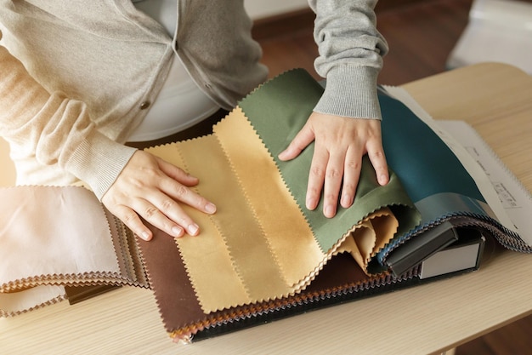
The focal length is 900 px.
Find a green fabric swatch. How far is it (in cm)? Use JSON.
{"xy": [283, 127], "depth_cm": 146.9}
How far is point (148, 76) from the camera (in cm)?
157.9
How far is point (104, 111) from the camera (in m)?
1.612
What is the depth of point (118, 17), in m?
1.499
